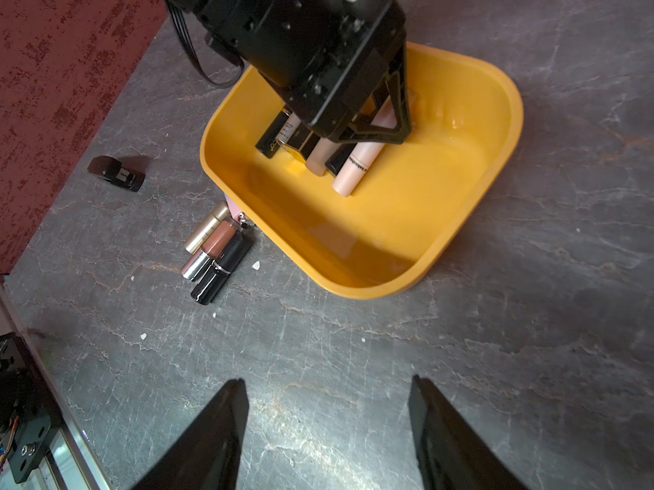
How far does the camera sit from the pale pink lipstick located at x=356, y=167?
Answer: 23.4 centimeters
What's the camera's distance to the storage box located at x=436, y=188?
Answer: 22.2 centimeters
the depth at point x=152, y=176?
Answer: 40.5 centimeters
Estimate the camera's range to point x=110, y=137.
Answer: 50.1 centimeters
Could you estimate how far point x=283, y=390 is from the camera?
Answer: 22.8 centimeters
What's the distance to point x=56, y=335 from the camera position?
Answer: 38.0 centimeters
